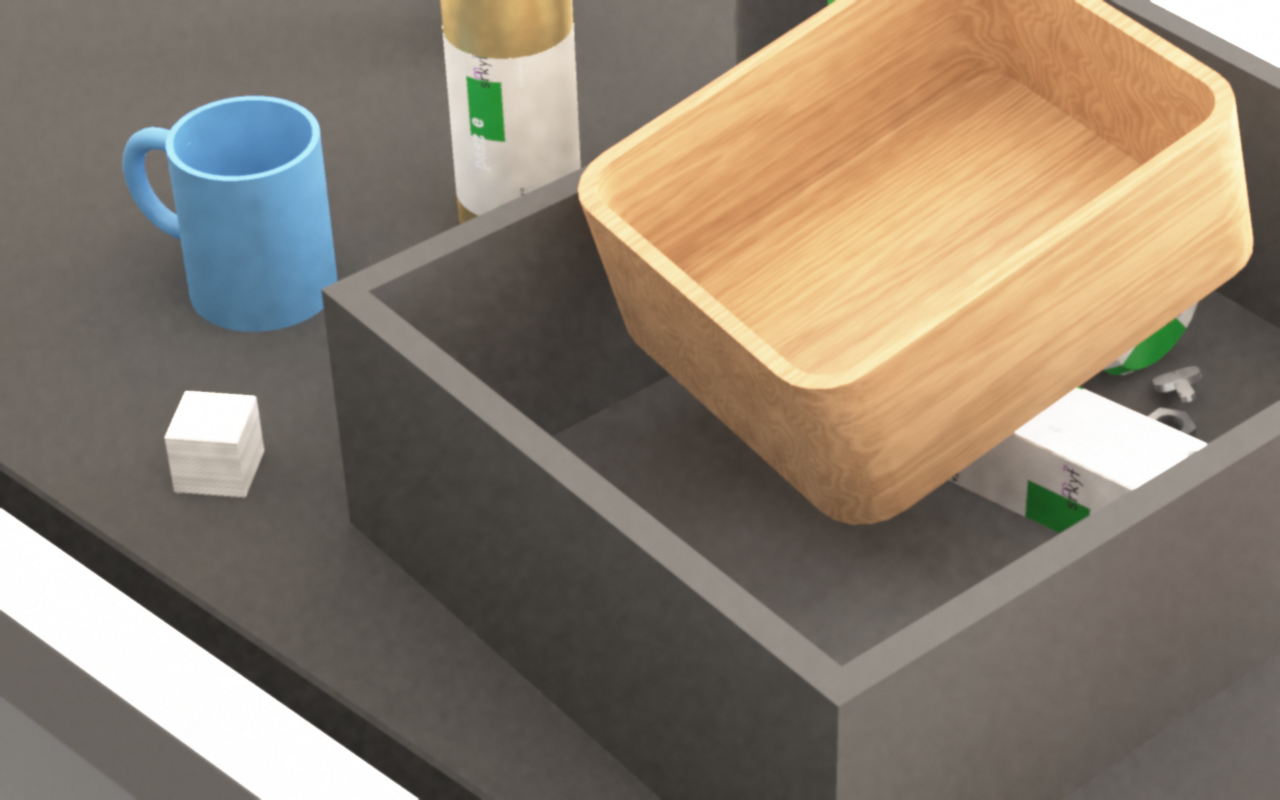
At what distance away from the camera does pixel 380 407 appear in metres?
1.080

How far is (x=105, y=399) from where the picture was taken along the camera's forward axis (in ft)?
4.010

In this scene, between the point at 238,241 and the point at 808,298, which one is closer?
the point at 808,298

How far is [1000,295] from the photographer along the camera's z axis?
1.002 metres

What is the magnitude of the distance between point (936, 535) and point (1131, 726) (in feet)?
0.450

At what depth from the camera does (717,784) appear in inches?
38.72

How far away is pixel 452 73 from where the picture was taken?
1.260 metres

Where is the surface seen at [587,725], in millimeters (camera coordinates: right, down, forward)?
(-20, 123, 1050)

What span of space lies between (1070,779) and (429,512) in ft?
0.875

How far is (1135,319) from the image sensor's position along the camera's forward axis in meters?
1.055

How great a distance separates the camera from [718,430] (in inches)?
46.78

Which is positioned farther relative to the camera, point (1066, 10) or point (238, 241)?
point (238, 241)

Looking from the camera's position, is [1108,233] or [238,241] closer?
[1108,233]

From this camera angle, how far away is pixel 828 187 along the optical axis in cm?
116.3

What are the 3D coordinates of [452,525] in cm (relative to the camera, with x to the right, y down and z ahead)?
(-7.2, 4.8, 107.2)

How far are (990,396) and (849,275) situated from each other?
11.6 cm

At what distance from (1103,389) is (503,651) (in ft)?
0.981
